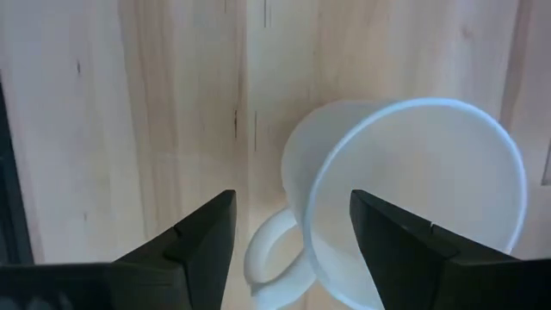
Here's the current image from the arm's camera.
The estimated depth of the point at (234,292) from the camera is 8 in.
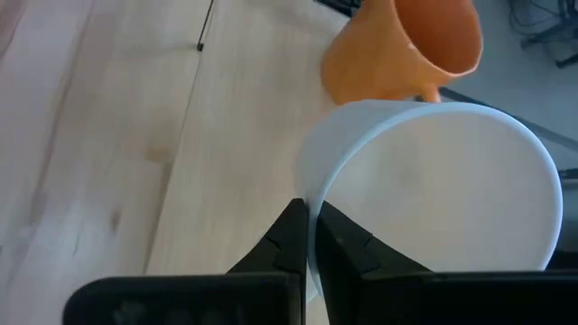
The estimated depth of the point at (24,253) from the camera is 10 in.
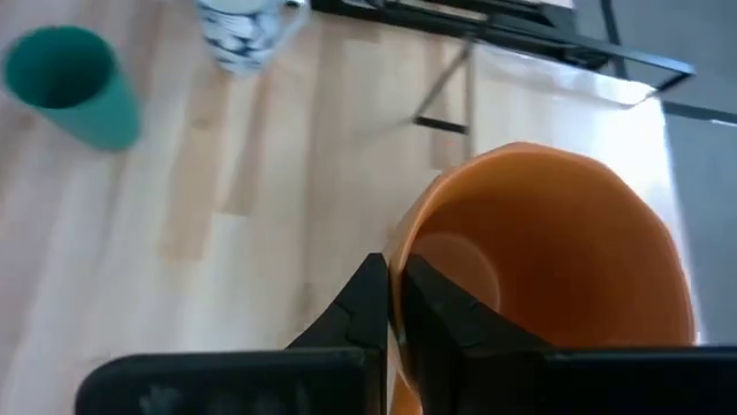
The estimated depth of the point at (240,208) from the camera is 15 in.
